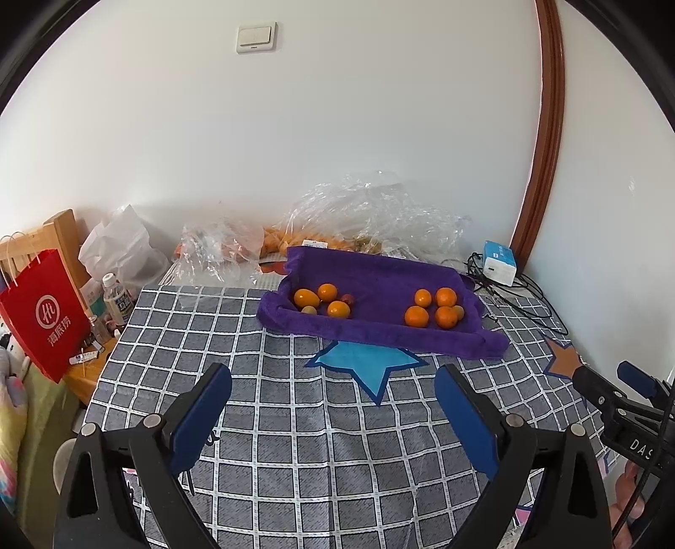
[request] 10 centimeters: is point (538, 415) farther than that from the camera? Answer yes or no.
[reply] yes
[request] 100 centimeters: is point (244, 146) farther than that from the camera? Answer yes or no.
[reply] no
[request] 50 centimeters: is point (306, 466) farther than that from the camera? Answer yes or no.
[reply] no
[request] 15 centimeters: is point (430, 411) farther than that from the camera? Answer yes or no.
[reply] yes
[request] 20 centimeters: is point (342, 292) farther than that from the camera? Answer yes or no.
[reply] yes
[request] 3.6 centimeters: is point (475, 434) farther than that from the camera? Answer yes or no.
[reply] yes
